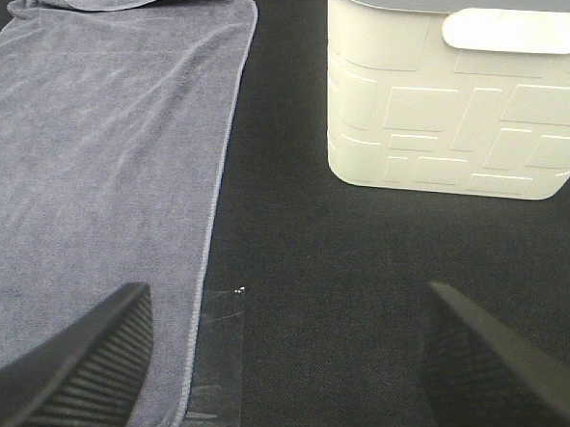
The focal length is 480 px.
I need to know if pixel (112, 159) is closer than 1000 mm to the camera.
yes
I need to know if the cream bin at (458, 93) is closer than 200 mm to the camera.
no
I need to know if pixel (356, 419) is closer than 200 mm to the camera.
no
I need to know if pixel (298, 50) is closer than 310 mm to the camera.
no
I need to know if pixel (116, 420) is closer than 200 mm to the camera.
yes
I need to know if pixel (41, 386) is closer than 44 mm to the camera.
no
